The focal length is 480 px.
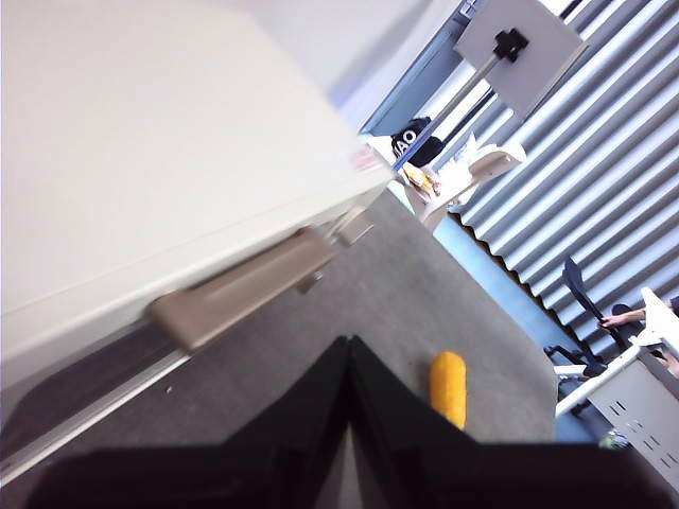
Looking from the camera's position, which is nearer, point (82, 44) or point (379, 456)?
point (379, 456)

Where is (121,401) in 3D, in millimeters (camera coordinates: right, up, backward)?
(-152, -99, -327)

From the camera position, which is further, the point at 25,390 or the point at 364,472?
the point at 25,390

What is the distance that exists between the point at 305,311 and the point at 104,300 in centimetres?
39.5

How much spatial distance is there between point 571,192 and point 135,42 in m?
3.260

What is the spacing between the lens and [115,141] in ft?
0.722

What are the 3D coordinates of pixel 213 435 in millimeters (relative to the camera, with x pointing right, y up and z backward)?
(-108, -145, -390)

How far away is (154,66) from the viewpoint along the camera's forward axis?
282 millimetres

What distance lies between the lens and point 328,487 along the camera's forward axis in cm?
9.5

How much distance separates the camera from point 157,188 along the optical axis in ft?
0.719

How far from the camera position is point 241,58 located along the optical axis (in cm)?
36.8

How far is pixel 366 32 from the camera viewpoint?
1088 millimetres

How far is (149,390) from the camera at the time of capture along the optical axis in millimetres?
380

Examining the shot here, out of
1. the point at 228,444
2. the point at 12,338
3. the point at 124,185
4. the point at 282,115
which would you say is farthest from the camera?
the point at 282,115

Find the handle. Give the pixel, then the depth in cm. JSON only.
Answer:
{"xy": [244, 292], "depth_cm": 23.2}

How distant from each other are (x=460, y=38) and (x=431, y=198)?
83.0 centimetres

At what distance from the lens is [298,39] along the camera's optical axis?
90.0 cm

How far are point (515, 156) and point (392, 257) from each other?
4.422 ft
